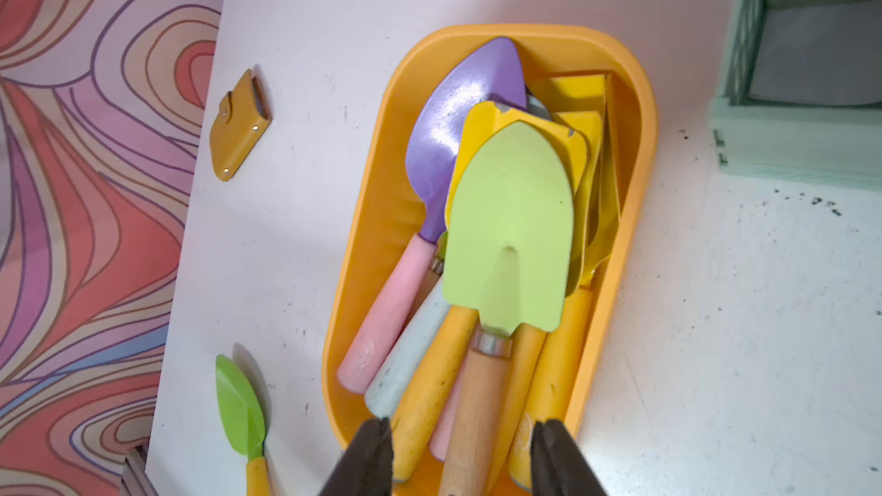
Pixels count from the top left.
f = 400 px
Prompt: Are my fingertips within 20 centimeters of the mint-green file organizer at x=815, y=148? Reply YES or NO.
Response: YES.

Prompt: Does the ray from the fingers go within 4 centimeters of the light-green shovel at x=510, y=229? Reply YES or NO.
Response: YES.

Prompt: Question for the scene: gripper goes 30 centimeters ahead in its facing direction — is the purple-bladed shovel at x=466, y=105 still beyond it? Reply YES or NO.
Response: NO.

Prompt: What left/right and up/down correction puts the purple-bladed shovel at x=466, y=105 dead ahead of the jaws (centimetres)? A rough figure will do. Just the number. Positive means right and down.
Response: (0, -4)

